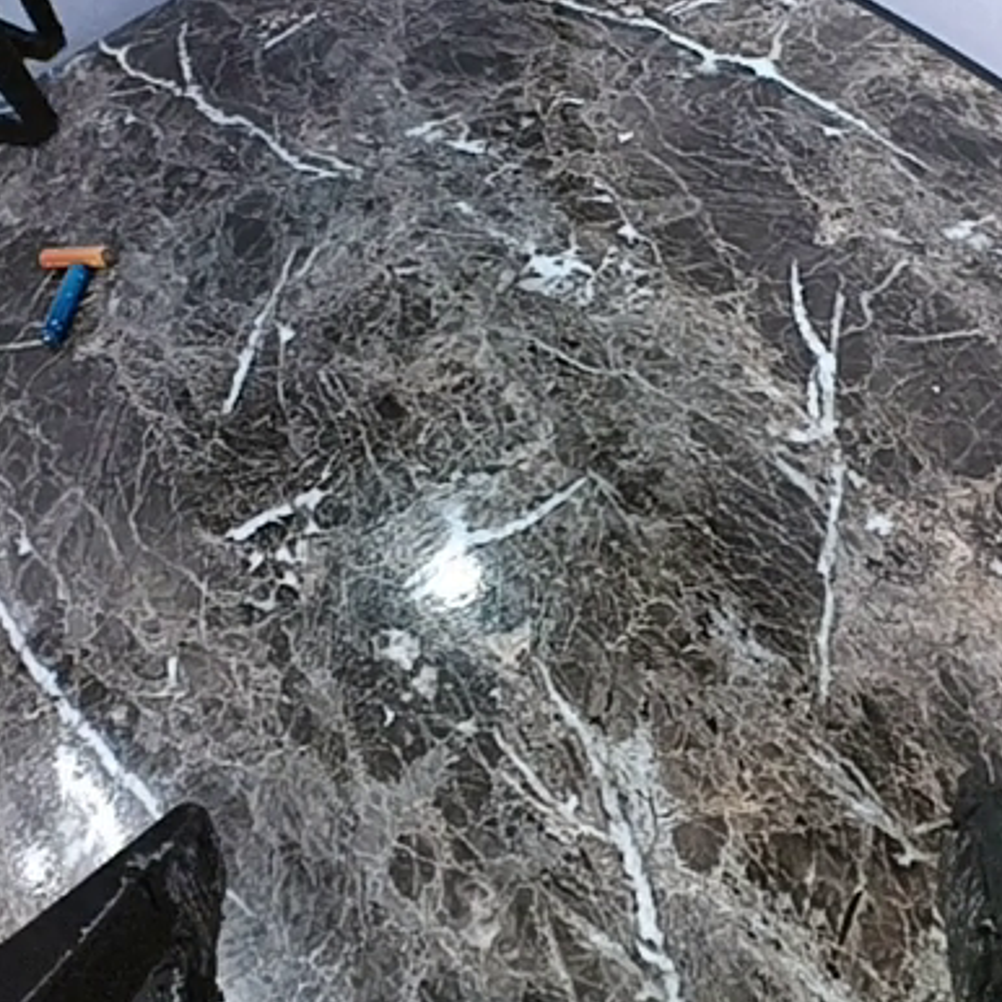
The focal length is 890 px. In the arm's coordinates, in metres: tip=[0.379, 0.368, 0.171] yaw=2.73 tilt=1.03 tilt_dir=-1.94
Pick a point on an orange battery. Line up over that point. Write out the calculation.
Orange battery: pixel (68, 255)
Going straight down, the gripper lands at: (621, 903)
Offset right in the image ≈ -0.258 m
Offset up in the image ≈ 0.264 m
Image right, in the arm's axes = (cos(yaw), sin(yaw)) = (cos(2.73), sin(2.73)) = (-0.916, 0.400)
Image up, in the arm's axes = (-sin(yaw), cos(yaw)) = (-0.400, -0.916)
Move = offset right × image right + offset up × image up = -0.258 × (-0.916, 0.400) + 0.264 × (-0.400, -0.916) = (0.131, -0.345) m
New position = tip + move = (0.379, 0.368) + (0.131, -0.345) = (0.510, 0.023) m
Distance to move = √(0.131² + (-0.345)²) = 0.369 m
Already lined up (within 0.02 m)? 0.369 ≥ 0.02, so no
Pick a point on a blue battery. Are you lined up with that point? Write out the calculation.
Blue battery: pixel (63, 312)
Going straight down, the gripper lands at: (621, 903)
Offset right in the image ≈ -0.250 m
Offset up in the image ≈ 0.230 m
Image right, in the arm's axes = (cos(yaw), sin(yaw)) = (cos(2.73), sin(2.73)) = (-0.916, 0.400)
Image up, in the arm's axes = (-sin(yaw), cos(yaw)) = (-0.400, -0.916)
Move = offset right × image right + offset up × image up = -0.250 × (-0.916, 0.400) + 0.230 × (-0.400, -0.916) = (0.137, -0.311) m
New position = tip + move = (0.379, 0.368) + (0.137, -0.311) = (0.516, 0.057) m
Distance to move = √(0.137² + (-0.311)²) = 0.340 m
Lined up (within 0.02 m)? 0.340 ≥ 0.02, so no
